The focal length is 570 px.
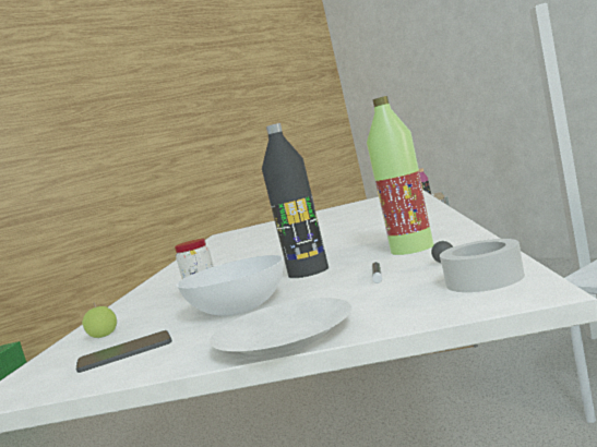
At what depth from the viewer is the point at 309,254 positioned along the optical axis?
1.15 m

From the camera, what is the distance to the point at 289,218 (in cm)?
113.9

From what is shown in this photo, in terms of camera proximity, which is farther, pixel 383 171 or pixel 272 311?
pixel 383 171

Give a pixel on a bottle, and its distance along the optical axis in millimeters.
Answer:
(397,182), 1119 millimeters

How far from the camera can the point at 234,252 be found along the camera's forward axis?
1.75 m

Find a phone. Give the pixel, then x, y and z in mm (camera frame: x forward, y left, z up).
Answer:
(122, 351), at (889, 278, -203)

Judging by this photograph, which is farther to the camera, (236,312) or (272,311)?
(236,312)

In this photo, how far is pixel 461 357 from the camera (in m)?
2.52

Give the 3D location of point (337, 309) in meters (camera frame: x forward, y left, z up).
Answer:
(0.814, -0.056, -0.122)

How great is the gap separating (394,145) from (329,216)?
982 millimetres

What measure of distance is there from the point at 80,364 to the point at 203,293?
0.22 metres

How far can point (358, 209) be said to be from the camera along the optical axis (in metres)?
2.06

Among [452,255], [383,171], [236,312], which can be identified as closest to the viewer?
[452,255]

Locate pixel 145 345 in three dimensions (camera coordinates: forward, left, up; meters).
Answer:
(0.896, 0.243, -0.194)

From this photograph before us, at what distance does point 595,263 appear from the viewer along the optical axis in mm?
1871

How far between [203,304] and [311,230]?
295 millimetres

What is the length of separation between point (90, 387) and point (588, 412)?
5.291 ft

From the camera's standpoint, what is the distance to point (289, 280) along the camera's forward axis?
1156mm

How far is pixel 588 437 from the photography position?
1.72 meters
